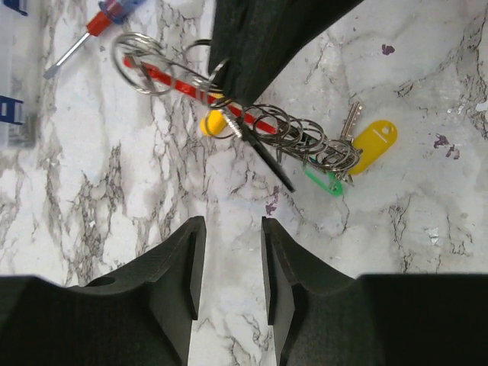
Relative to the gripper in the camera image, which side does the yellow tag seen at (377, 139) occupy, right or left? Right
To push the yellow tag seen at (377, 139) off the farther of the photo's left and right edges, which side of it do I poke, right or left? Right
